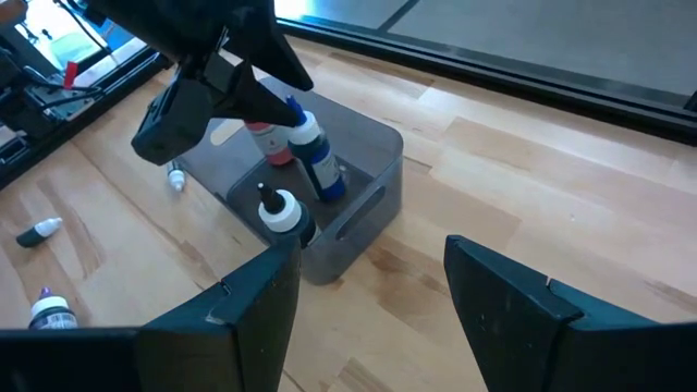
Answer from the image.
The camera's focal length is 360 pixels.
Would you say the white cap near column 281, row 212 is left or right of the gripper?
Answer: left
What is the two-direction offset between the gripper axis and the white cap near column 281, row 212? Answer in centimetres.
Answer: left 5.6; down 4.2
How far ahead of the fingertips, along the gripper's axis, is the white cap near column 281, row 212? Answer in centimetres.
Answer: 12.9
